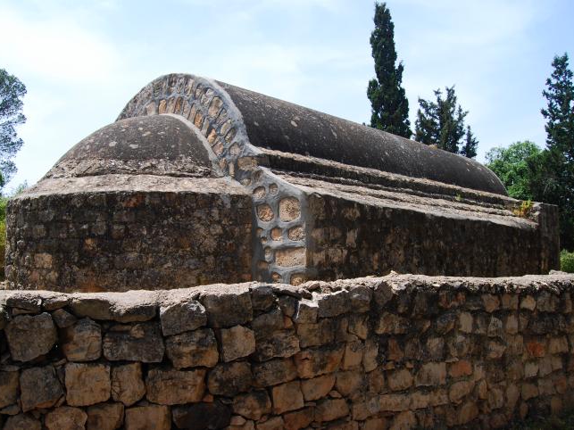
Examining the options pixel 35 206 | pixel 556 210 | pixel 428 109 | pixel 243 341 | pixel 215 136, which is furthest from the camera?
pixel 428 109

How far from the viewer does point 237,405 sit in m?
2.82

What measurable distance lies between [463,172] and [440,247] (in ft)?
15.0

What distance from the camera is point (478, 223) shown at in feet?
25.9

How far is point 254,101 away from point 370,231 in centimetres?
250

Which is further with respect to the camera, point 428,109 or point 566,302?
point 428,109

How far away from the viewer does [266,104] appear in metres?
7.48

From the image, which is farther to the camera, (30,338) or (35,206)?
(35,206)

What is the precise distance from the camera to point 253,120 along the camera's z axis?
686 cm

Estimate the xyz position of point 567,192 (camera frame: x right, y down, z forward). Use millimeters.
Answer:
(10932, -890, 21721)

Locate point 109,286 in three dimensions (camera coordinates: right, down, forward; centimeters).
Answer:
(-179, 72, 548)

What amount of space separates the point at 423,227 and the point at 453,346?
3.18 m

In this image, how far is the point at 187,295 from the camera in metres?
2.74

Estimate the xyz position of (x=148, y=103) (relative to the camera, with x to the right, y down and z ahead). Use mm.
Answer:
(-2065, -1659, 8146)

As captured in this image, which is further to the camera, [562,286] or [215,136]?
[215,136]

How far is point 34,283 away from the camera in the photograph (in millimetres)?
5700

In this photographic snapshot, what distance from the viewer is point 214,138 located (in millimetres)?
6862

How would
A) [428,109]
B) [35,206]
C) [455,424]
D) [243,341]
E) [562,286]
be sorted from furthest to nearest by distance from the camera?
[428,109], [35,206], [562,286], [455,424], [243,341]

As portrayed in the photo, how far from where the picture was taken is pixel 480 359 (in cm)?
399

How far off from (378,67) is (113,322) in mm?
22659

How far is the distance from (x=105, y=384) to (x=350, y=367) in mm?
1433

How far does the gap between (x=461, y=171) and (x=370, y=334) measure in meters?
8.42

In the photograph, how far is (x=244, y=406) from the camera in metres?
2.83
